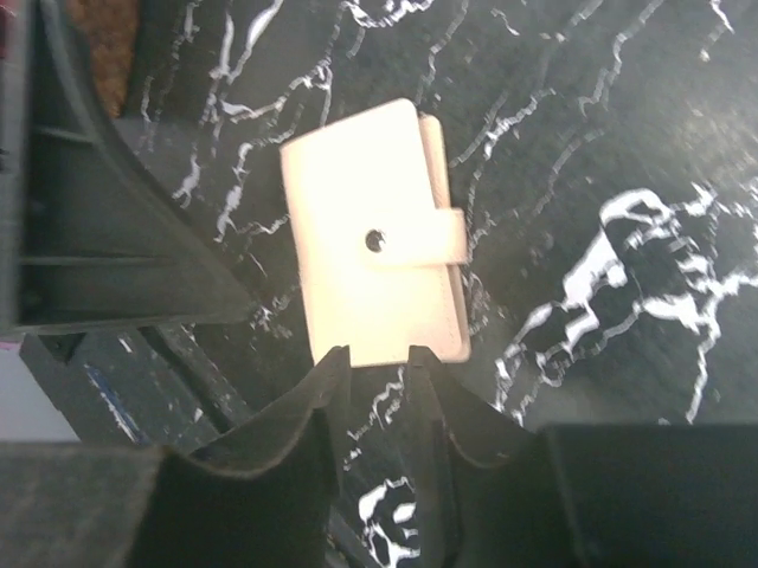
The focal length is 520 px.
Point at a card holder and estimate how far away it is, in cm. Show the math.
Pixel: (378, 227)
Edge pixels: (360, 114), (400, 362)
Span in the image = sqrt((400 - 360)^2 + (362 - 114)^2) = 251 px
Physical span: about 10.6 cm
Distance from the camera = focal length * physical span / span in the image = 520 * 10.6 / 251 = 22.0 cm
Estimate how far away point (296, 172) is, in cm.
23.2
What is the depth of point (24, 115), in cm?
14.0
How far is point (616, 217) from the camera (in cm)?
18.5
